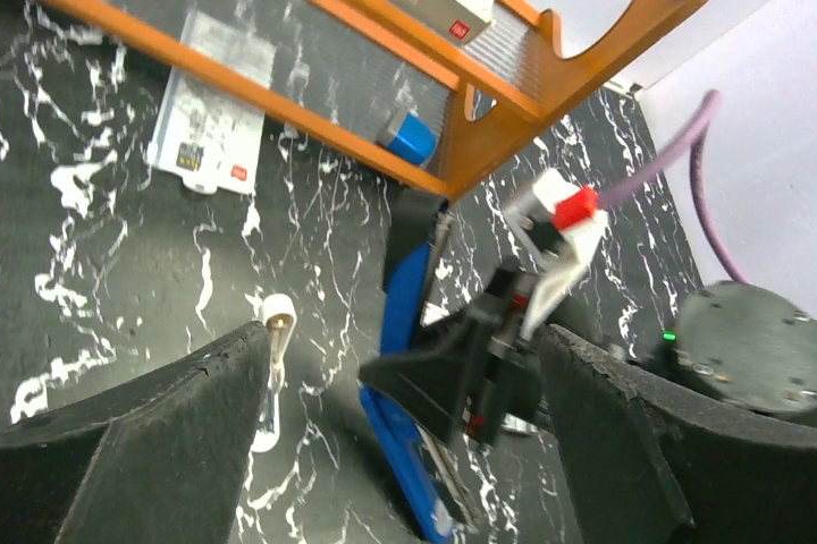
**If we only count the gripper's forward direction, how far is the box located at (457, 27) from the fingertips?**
The box located at (457, 27): 29.9 centimetres.

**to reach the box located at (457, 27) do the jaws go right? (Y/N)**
Y

